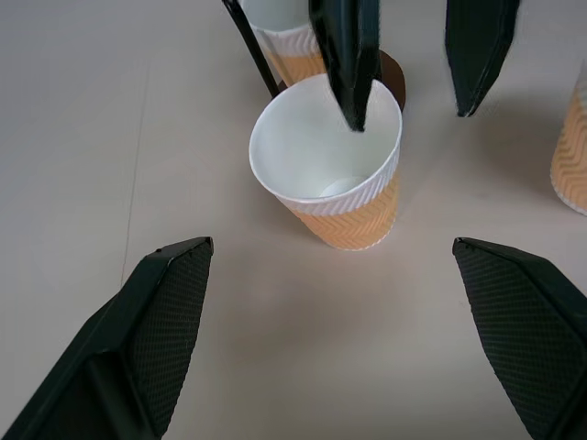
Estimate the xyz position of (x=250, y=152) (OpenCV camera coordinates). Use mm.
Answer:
(-21, -34, 175)

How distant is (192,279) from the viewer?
8.8 centimetres

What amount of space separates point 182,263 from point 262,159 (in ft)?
0.35

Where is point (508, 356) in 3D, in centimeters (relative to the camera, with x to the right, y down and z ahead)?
(4.6, 2.9, 7.7)

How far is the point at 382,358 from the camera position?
0.650ft

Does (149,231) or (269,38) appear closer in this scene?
(269,38)

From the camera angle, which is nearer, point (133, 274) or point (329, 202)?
point (133, 274)

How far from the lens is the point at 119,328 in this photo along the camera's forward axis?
6.1cm

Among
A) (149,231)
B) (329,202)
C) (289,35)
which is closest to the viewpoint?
(329,202)

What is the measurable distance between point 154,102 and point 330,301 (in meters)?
0.27

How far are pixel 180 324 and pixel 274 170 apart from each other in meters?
0.12

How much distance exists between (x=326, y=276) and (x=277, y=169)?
0.08m

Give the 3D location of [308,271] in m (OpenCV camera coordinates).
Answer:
(0.009, 0.032, 0.233)

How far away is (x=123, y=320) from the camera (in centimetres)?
6.2

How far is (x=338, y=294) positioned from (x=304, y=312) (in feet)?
0.08

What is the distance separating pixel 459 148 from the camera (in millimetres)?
234

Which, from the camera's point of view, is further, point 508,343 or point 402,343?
point 402,343

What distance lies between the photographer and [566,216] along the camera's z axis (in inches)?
7.89

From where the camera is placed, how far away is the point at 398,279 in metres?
0.21

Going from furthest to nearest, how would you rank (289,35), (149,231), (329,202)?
1. (149,231)
2. (289,35)
3. (329,202)

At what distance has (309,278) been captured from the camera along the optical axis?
23.1 centimetres

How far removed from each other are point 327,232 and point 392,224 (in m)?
0.05

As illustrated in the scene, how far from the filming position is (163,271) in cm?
7.2
